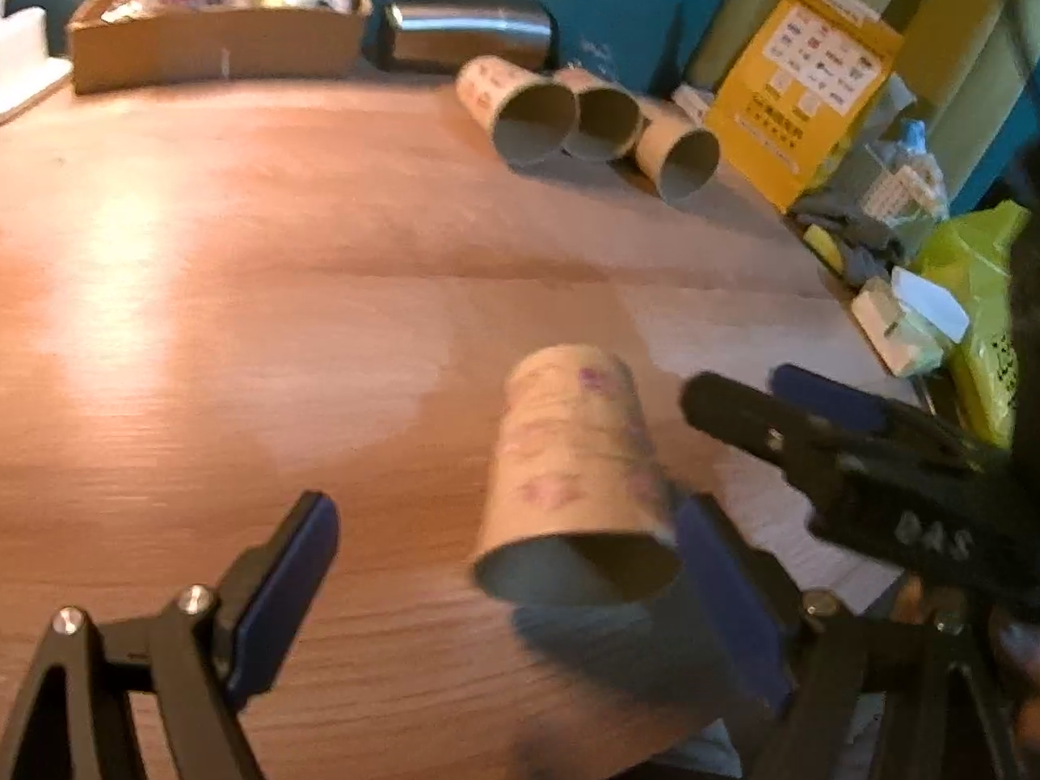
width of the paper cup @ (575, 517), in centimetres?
Roughly 5.3 cm.

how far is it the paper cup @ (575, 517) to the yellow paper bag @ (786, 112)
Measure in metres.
They're about 0.523 m apart.

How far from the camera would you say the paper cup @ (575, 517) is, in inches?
Roughly 4.9 in.

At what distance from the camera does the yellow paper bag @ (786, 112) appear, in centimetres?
I'd estimate 42.2 cm.

